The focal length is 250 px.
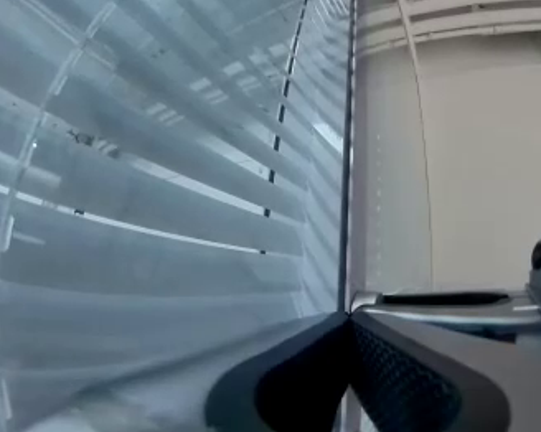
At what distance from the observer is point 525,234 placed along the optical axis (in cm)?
99.4

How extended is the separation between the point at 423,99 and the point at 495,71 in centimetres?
66.9

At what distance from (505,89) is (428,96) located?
0.621 meters

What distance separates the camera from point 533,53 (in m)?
0.997

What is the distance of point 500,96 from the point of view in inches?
45.76

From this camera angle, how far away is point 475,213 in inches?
47.05

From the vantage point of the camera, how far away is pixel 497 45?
1.188m

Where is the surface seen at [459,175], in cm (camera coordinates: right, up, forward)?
(120.7, 24.0, 128.8)

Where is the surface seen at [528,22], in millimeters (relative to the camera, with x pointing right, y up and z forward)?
(1726, 1358, 801)

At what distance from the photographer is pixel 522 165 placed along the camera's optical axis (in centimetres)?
104.3

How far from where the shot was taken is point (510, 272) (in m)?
1.023

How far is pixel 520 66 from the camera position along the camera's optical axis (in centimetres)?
106.8

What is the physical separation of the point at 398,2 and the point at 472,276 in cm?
160.1

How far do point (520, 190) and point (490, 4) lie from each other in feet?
4.407

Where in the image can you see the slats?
(137, 188)
